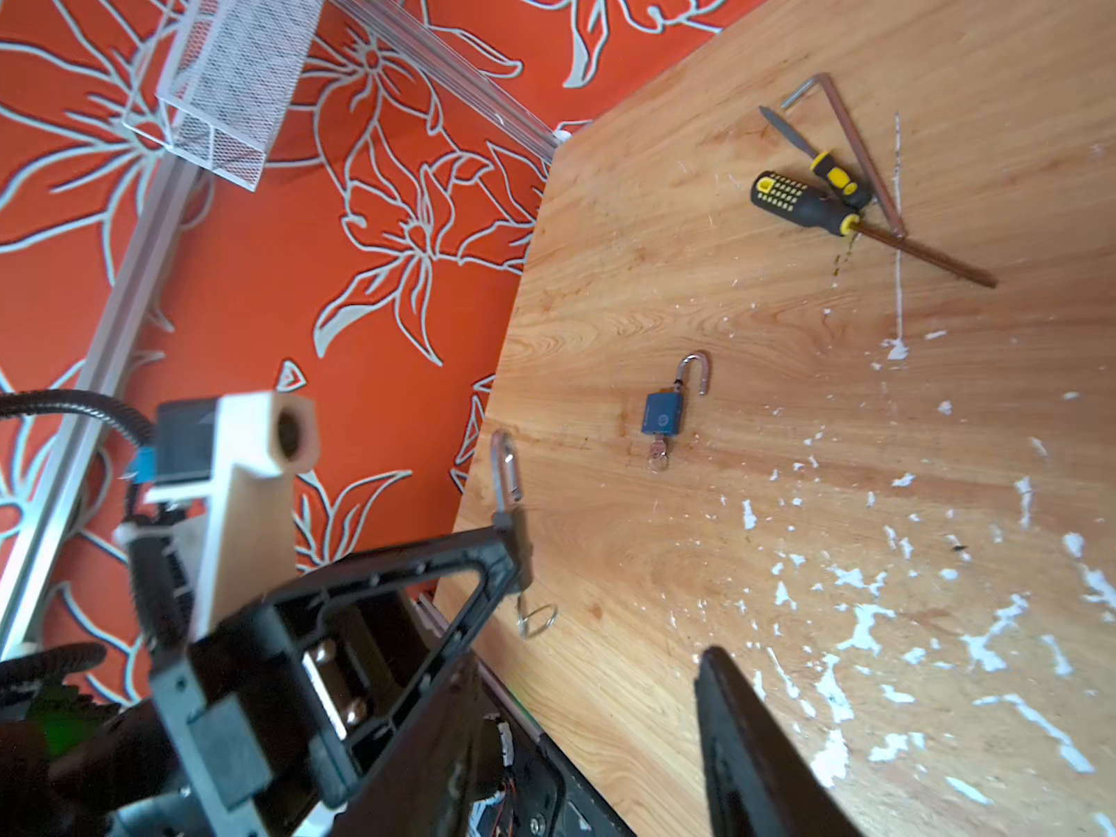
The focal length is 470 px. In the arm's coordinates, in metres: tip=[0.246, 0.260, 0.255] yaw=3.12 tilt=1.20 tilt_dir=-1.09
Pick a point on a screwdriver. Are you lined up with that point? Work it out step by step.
Screwdriver: pixel (782, 196)
Where the gripper would land if lowered vertically: (964, 667)
Error right in the image ≈ -0.013 m
Error up in the image ≈ 0.304 m
Image right, in the arm's axes = (cos(yaw), sin(yaw)) = (cos(3.12), sin(3.12)) = (-1.000, 0.022)
Image up, in the arm's axes = (-sin(yaw), cos(yaw)) = (-0.022, -1.000)
Move = error right × image right + error up × image up = -0.013 × (-1.000, 0.022) + 0.304 × (-0.022, -1.000) = (0.006, -0.304) m
Target = tip + move = (0.246, 0.260) + (0.006, -0.304) = (0.252, -0.044) m
Distance to move = √(0.006² + (-0.304)²) = 0.304 m
Lined up (within 0.02 m)? 0.304 ≥ 0.02, so no
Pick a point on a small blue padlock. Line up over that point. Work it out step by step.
Small blue padlock: pixel (660, 425)
Where the gripper would land if lowered vertically: (964, 667)
Error right in the image ≈ -0.165 m
Error up in the image ≈ 0.179 m
Image right, in the arm's axes = (cos(yaw), sin(yaw)) = (cos(3.12), sin(3.12)) = (-1.000, 0.022)
Image up, in the arm's axes = (-sin(yaw), cos(yaw)) = (-0.022, -1.000)
Move = error right × image right + error up × image up = -0.165 × (-1.000, 0.022) + 0.179 × (-0.022, -1.000) = (0.161, -0.183) m
Target = tip + move = (0.246, 0.260) + (0.161, -0.183) = (0.407, 0.077) m
Distance to move = √(0.161² + (-0.183)²) = 0.244 m
Lined up before moving (within 0.02 m)? 0.244 ≥ 0.02, so no
